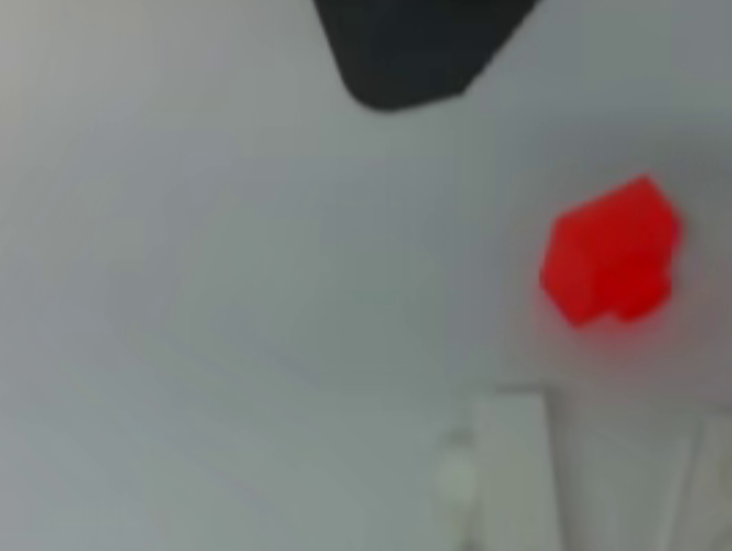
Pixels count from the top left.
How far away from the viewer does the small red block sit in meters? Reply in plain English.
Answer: Estimated at 0.217 metres.
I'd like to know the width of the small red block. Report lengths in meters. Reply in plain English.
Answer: The small red block: about 0.020 metres.
